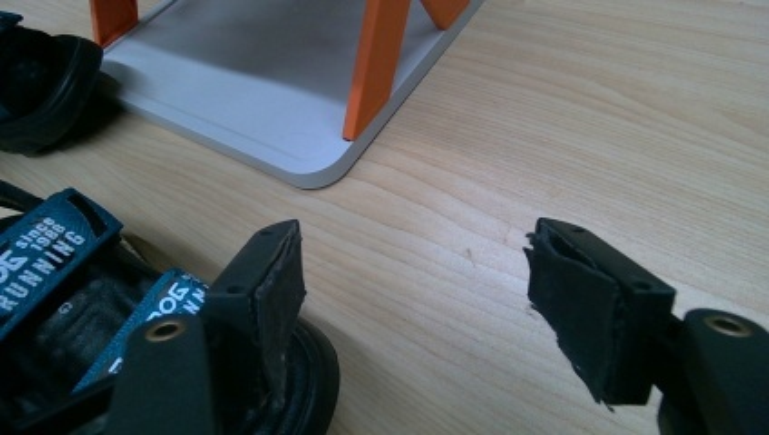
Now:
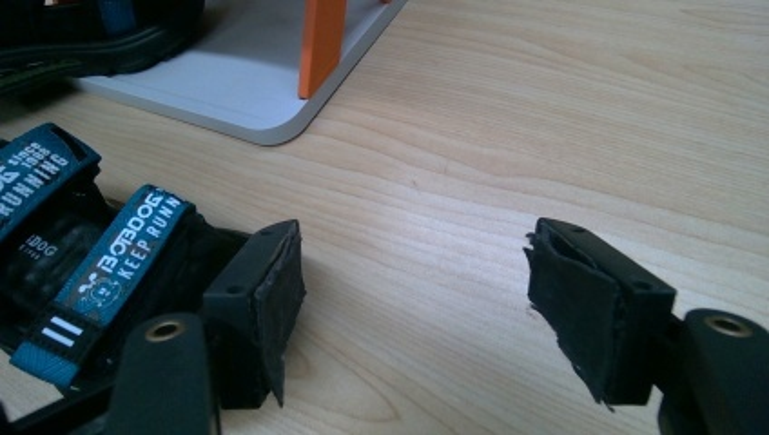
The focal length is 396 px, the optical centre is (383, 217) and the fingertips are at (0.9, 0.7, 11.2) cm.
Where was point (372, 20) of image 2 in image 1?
[428, 49]
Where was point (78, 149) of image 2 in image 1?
[98, 221]
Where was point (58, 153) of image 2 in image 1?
[75, 229]
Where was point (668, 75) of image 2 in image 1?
out of view
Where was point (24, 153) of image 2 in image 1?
[35, 232]
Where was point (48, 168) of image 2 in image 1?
[62, 249]
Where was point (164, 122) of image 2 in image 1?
[196, 150]
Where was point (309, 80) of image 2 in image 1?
[356, 120]
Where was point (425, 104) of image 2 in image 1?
[483, 154]
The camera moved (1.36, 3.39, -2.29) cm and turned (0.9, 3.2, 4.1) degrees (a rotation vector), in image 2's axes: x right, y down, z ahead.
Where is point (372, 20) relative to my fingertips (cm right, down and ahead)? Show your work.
Match in image 1: (428, 49)
Lens distortion: small
Without the rotation = (428, 49) rotated by (-0.9, -3.2, -4.1) degrees = (394, 55)
Disparity in y = 55 - 20 = 35 px
Pixels from centre = 55 - 217 = -162 px
Depth = (focal length · move down - pixels from centre · move ahead) / disparity = (396 · 3.39 - (-162) · (-2.29)) / 35 = (1342.44 - 370.98) / 35 = 971.46 / 35 = 27.8 cm
Right of the camera = (x - centre x) · depth / focal length = (372 - 383) · 27.8 / 396 = -0.8 cm
Down from the camera = (y - centre y) · depth / focal length = (20 - 217) · 27.8 / 396 = -13.8 cm
From the fingertips = (right, down, depth) - fingertips = (-0.8, -13.8, 27.8) - (0.9, 0.7, 11.2) = (-1.7, -14.5, 16.6) cm
Between the fingers? no
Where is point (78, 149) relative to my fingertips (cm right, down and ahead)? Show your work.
Match in image 1: (98, 221)
Lens distortion: small
Without the rotation = (98, 221) rotated by (-0.9, -3.2, -4.1) degrees = (64, 250)
Disparity in y = 250 - 149 = 101 px
Pixels from centre = 250 - 217 = 33 px
Depth = (focal length · move down - pixels from centre · move ahead) / disparity = (396 · 3.39 - 33 · (-2.29)) / 101 = (1342.44 - (-75.57)) / 101 = 1418.01 / 101 = 14.0 cm
Right of the camera = (x - centre x) · depth / focal length = (78 - 383) · 14.0 / 396 = -10.8 cm
Down from the camera = (y - centre y) · depth / focal length = (149 - 217) · 14.0 / 396 = -2.4 cm
From the fingertips = (right, down, depth) - fingertips = (-10.8, -2.4, 14.0) - (0.9, 0.7, 11.2) = (-11.7, -3.1, 2.8) cm
Between the fingers? no
